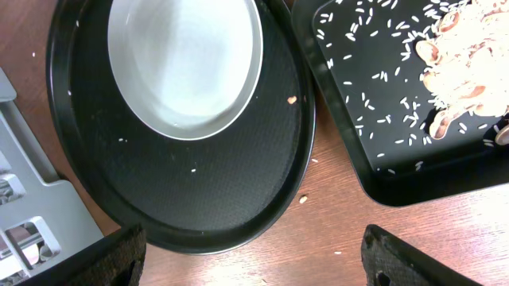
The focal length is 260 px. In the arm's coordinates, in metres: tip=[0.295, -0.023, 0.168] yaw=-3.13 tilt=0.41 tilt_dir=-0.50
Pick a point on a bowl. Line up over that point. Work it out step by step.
Bowl: pixel (186, 43)
Spot straight below the gripper: (315, 143)
Gap right in the image ≈ -0.145 m
Gap up in the image ≈ 0.097 m
Image right, in the arm's axes = (cos(yaw), sin(yaw)) = (cos(-3.13), sin(-3.13)) = (-1.000, -0.012)
Image up, in the arm's axes = (-sin(yaw), cos(yaw)) = (0.012, -1.000)
Move = gap right * image right + gap up * image up = -0.145 * (-1.000, -0.012) + 0.097 * (0.012, -1.000) = (0.146, -0.095) m
New position = tip + move = (0.295, -0.023) + (0.146, -0.095) = (0.441, -0.118) m
Distance to move = sqrt(0.146^2 + (-0.095)^2) = 0.174 m
Lined up before the move (within 0.02 m)? 0.174 >= 0.02, so no
